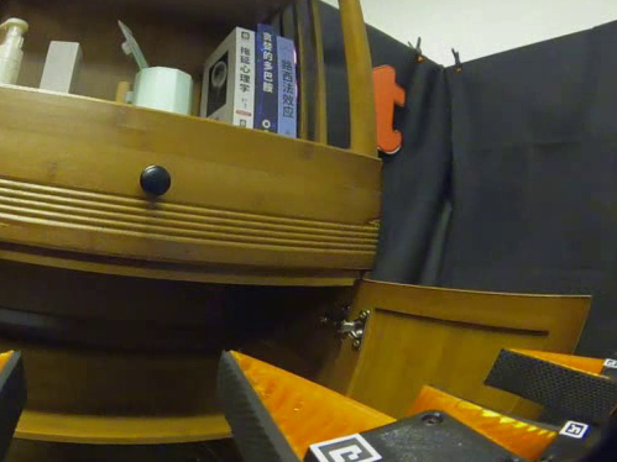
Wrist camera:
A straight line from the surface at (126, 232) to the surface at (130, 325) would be 386 millimeters long.
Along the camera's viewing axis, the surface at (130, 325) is 595 millimeters out.
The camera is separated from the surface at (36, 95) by 235 millimeters.
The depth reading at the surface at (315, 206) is 386 millimeters.
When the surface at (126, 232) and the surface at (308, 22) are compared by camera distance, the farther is the surface at (308, 22).
